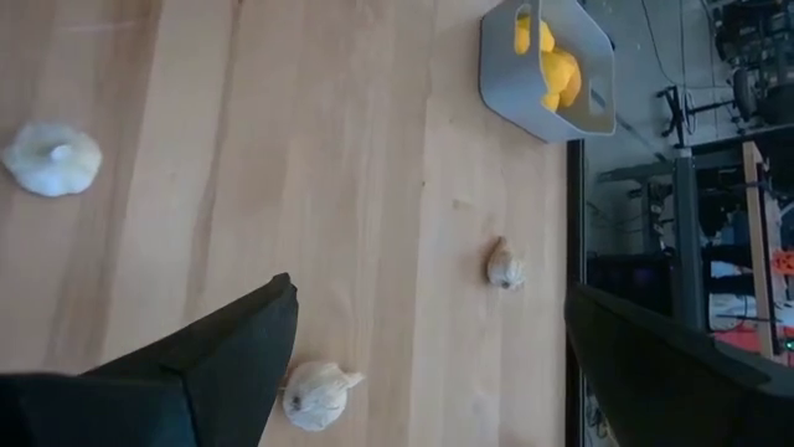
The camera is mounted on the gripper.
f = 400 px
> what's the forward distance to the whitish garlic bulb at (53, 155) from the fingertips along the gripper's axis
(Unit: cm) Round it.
around 9 cm
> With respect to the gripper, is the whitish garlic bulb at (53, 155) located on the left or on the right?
left
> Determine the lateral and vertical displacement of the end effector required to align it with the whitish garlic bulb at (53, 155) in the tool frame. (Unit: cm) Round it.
left by 18 cm, up by 2 cm
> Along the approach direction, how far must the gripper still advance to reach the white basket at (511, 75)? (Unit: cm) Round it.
around 36 cm
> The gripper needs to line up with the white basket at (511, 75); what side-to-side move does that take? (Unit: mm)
right by 109 mm
